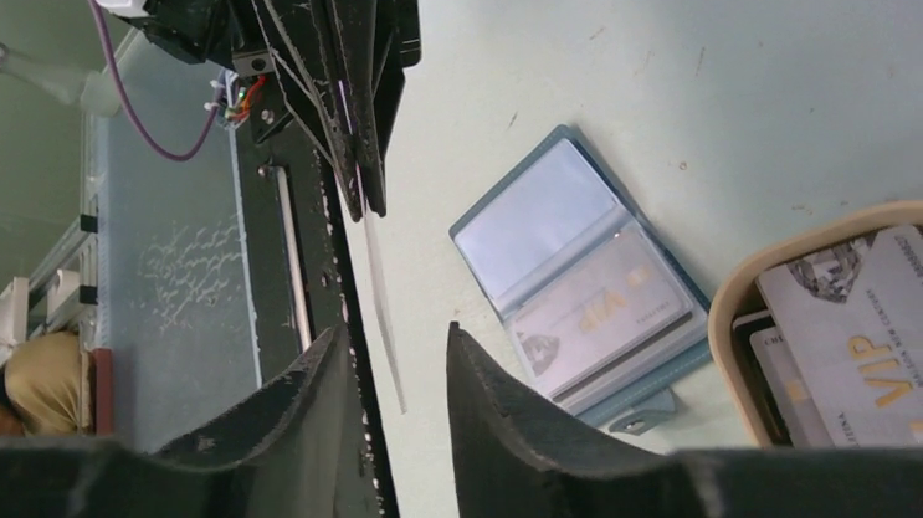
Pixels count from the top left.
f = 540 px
Input: Would the pocketed card at pixel (618,298) be narrow enough to fit between fingers spread 3 cm apart?
Output: No
Input: Horizontally speaking, does the beige tray at pixel (738,298) need to move left or right to be in the middle of the image?
Output: Left
Input: Which way does the pocketed card at pixel (618,298) need to move, left or right, to be horizontally centred in the photo?
Output: Left
